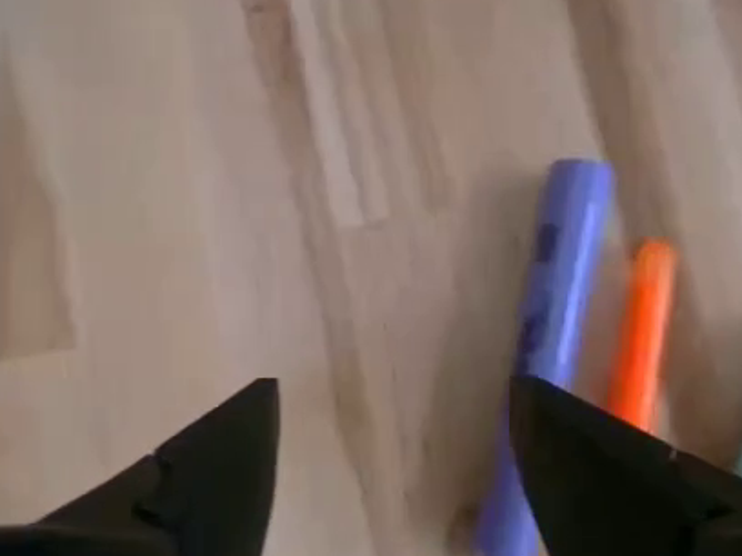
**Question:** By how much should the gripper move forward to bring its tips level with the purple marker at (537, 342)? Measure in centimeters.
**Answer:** 6.0 cm

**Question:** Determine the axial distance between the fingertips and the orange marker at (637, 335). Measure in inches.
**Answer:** 2.5 in

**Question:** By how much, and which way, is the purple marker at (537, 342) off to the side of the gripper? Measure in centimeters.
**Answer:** 4.5 cm right

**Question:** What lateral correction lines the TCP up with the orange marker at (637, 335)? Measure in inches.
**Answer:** 3.0 in right

